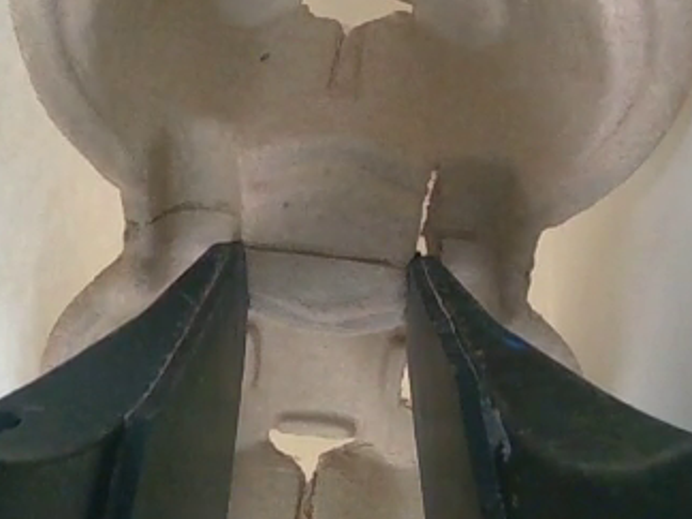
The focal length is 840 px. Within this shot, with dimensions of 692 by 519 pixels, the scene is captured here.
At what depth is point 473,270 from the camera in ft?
0.463

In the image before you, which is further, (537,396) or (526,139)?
(526,139)

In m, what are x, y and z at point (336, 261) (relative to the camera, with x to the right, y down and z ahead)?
(-0.002, 0.000, 0.140)

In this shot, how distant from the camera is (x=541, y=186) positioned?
13.2 cm

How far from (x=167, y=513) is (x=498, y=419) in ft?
0.107

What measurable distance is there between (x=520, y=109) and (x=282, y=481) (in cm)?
8.0

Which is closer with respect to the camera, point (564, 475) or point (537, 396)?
point (564, 475)

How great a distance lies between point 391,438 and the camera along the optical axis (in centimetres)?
16.2

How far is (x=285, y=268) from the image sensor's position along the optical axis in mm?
141

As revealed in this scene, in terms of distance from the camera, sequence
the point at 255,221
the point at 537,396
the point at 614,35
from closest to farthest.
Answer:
1. the point at 537,396
2. the point at 614,35
3. the point at 255,221

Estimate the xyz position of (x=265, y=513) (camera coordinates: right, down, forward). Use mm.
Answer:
(-15, 46, 158)

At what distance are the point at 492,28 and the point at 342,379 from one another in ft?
0.221

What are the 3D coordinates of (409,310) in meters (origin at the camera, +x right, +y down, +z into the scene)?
(0.011, 0.009, 0.146)

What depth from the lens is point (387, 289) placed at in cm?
14.2

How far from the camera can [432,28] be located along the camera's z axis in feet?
0.466

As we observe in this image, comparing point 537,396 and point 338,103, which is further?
point 338,103

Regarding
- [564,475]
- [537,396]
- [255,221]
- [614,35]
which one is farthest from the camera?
[255,221]

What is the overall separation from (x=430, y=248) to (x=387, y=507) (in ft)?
0.177

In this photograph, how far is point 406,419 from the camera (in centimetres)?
16.1

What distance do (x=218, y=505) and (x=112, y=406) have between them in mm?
41

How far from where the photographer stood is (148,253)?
0.144 metres

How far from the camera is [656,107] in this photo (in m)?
0.123

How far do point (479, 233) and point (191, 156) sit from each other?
1.94 inches
